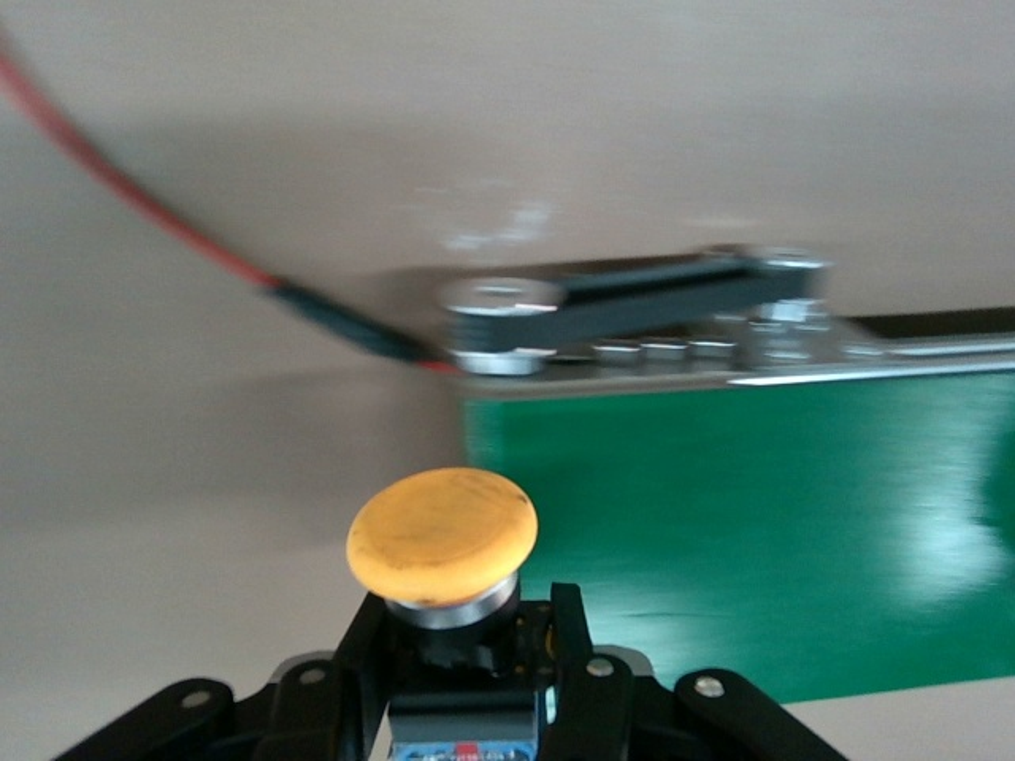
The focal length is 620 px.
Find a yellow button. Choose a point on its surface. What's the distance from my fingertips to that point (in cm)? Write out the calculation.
Where the fingertips would meet: pixel (473, 619), depth ≈ 16.4 cm
Yellow button: pixel (446, 531), depth ≈ 12.0 cm
Forward = object depth − fingertip depth = 12.0 − 16.4 = -4.4 cm
Right of the fingertips ≈ -0.3 cm
Down from the fingertips ≈ -3.4 cm
Distance = √(forward² + right² + down²) = √((-4.4)² + (-0.3)² + (-3.4)²) = 5.6 cm
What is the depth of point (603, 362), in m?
0.181
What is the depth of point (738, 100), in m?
0.208
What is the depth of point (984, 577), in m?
0.230
